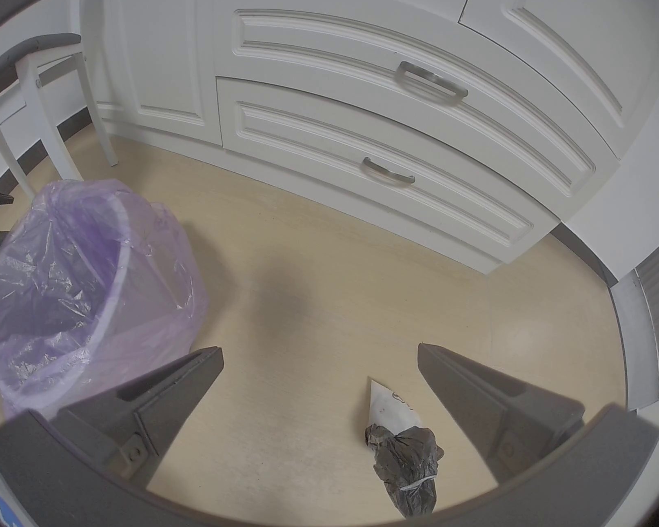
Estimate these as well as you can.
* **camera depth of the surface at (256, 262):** 0.42 m
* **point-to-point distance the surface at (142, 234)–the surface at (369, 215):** 0.46 m
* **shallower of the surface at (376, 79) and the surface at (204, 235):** the surface at (376, 79)
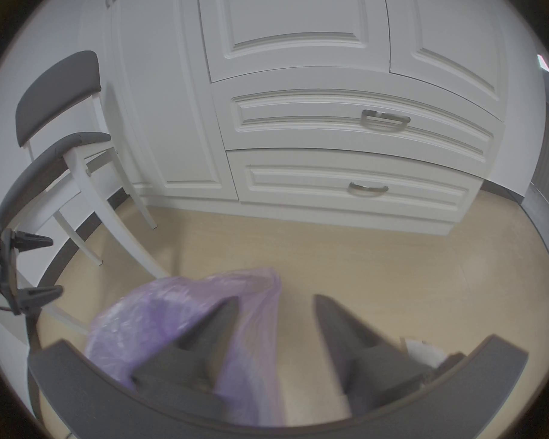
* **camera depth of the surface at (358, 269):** 0.39 m
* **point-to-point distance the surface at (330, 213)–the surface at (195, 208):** 0.55 m
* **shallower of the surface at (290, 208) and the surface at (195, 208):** the surface at (290, 208)
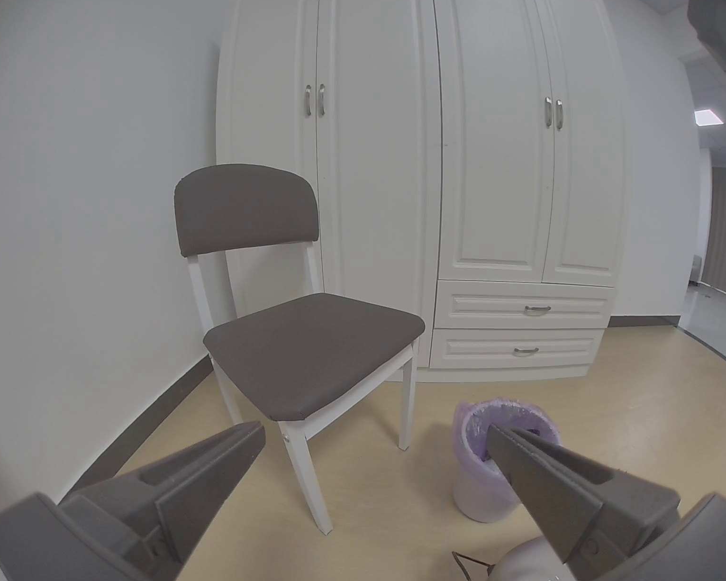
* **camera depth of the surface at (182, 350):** 0.86 m
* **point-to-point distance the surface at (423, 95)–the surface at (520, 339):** 0.93 m
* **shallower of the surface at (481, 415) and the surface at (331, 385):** the surface at (331, 385)
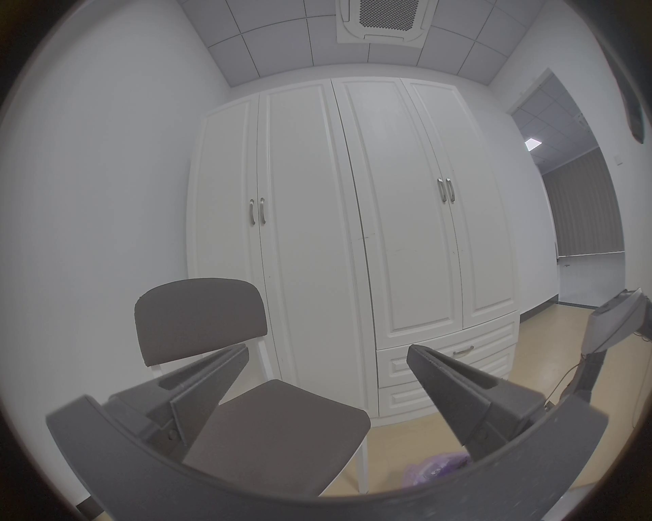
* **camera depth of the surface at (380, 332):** 0.64 m
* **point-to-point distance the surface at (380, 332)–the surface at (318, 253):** 0.39 m
